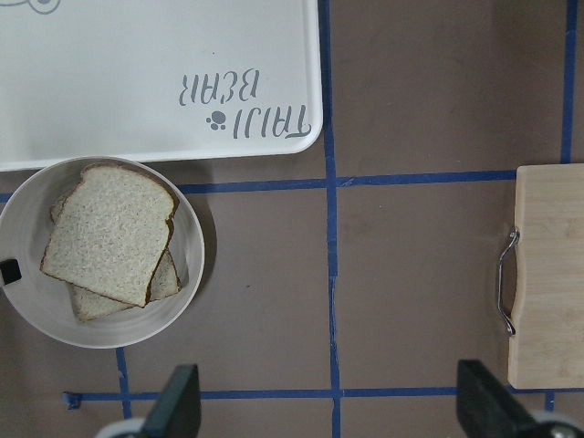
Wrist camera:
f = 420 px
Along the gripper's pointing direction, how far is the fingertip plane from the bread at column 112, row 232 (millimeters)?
261
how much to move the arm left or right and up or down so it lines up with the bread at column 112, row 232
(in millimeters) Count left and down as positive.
194, -19
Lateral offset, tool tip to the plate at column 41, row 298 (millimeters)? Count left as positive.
283
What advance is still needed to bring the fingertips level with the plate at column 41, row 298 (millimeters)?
282
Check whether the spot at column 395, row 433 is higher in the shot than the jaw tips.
no
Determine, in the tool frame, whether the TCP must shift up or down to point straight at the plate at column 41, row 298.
down
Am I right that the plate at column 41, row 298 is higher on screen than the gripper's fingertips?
yes
